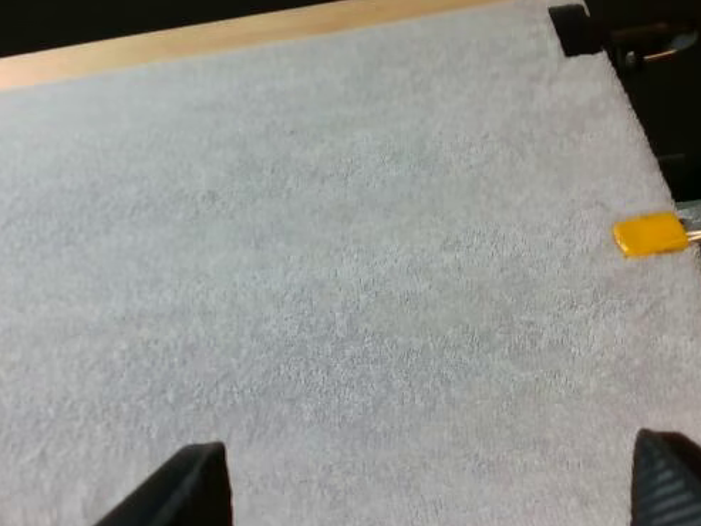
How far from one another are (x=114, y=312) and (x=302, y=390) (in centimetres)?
14.2

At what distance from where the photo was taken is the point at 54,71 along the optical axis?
722 millimetres

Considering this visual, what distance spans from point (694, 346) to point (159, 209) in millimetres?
347

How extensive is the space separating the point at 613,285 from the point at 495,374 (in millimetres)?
82

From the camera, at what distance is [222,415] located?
0.434 meters

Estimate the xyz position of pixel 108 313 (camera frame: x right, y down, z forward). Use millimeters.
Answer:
(-141, 30, 512)

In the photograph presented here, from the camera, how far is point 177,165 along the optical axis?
616mm

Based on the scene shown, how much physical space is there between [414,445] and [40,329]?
0.248m

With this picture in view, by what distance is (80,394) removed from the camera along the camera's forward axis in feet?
1.536

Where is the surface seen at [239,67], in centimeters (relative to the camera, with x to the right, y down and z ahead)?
(-8.7, -15.3, 69.5)

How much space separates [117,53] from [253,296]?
32.5 cm

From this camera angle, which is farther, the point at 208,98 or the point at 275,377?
the point at 208,98

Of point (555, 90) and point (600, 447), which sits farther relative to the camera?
point (555, 90)

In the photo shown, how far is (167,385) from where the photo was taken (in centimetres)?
45.8

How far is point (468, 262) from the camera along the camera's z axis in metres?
0.475

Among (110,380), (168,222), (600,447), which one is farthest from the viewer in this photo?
(168,222)

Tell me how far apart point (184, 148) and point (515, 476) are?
367mm

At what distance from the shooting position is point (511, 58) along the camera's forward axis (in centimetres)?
62.2

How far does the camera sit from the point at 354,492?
1.253 ft

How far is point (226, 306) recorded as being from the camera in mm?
494

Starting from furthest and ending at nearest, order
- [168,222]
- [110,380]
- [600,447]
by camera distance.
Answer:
[168,222]
[110,380]
[600,447]

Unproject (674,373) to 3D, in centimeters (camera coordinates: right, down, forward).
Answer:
(14.8, 5.0, 38.9)

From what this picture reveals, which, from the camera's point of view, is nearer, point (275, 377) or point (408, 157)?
point (275, 377)
